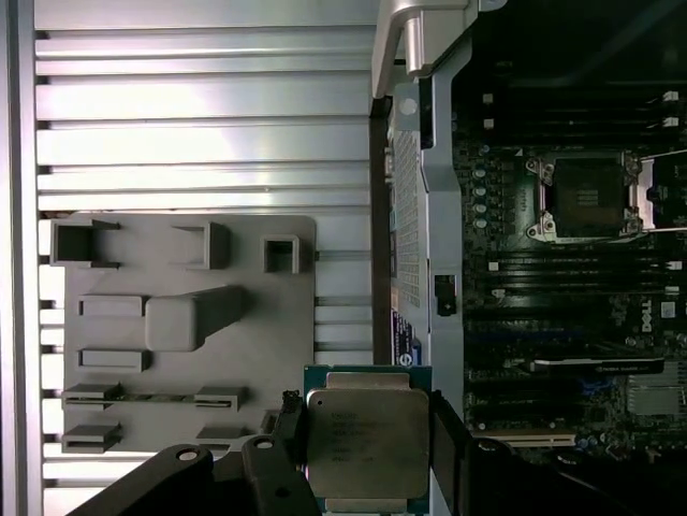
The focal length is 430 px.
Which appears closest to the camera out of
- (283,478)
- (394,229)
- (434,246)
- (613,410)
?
(283,478)

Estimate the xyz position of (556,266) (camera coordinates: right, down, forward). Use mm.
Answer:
(179, 0, 351)

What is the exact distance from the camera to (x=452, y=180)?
0.684 ft

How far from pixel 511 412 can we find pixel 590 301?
0.373 feet

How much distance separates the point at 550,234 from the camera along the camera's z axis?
0.35 m

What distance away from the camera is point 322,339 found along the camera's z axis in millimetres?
372

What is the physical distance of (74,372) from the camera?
0.37 m

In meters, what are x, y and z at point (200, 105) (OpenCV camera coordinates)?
(-0.124, -0.141, 0.372)

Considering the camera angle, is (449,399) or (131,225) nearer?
(449,399)

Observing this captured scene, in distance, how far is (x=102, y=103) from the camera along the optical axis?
1.226ft

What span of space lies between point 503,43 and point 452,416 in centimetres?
24.7

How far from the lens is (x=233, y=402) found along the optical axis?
345 mm

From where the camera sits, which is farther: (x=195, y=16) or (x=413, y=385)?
(x=195, y=16)

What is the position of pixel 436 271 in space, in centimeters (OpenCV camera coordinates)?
(4.5, 0.2, 20.4)

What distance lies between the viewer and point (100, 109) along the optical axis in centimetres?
37.4

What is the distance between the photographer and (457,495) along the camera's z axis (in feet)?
0.36

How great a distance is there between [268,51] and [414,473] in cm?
35.5

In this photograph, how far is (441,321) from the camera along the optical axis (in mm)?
204

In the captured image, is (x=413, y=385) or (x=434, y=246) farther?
(x=434, y=246)

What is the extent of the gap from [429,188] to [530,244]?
0.19 m

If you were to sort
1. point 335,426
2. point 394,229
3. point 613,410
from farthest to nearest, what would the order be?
point 613,410 → point 394,229 → point 335,426

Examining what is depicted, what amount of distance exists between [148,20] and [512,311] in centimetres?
40.3

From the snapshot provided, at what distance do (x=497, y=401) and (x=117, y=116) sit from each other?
0.41m
